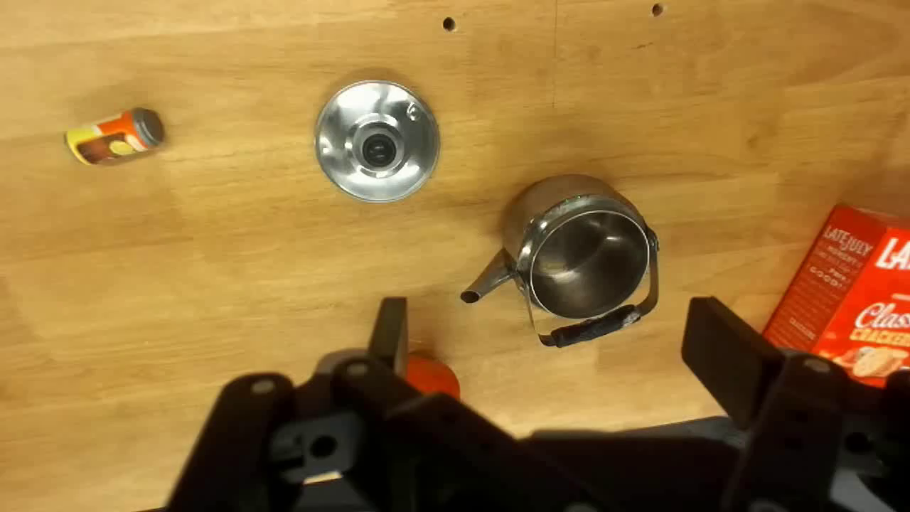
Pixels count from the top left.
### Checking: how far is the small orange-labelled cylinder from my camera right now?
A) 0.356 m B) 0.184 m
A

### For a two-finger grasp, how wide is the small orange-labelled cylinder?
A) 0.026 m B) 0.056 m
A

